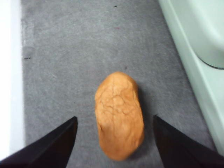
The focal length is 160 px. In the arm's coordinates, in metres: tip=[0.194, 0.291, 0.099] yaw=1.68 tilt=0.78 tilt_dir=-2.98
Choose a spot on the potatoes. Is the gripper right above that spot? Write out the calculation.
Potatoes: at (119, 114)
Spot straight below the gripper: (117, 126)
Gap right in the picture ≈ 0.002 m
Gap up in the picture ≈ 0.011 m
Picture right, in the arm's axes = (cos(yaw), sin(yaw)) = (cos(1.68), sin(1.68)) = (-0.109, 0.994)
Picture up, in the arm's axes = (-sin(yaw), cos(yaw)) = (-0.994, -0.109)
Move = gap right × picture right + gap up × picture up = 0.002 × (-0.109, 0.994) + 0.011 × (-0.994, -0.109) = (-0.011, 0.001) m
New position = tip + move = (0.194, 0.291) + (-0.011, 0.001) = (0.183, 0.292) m
Distance to move = √((-0.011)² + 0.001²) = 0.011 m
Lined up (within 0.02 m)? 0.011 < 0.02, so yes
